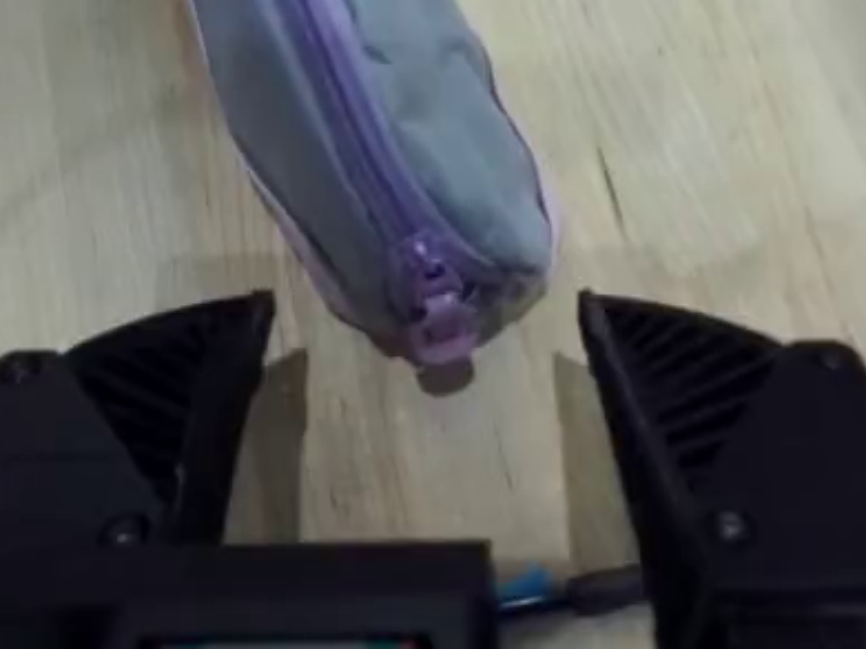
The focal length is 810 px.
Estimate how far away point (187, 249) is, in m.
0.267
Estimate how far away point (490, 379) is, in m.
0.260
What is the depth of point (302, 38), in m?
0.190
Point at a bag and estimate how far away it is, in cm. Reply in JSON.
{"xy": [393, 169], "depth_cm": 18.6}
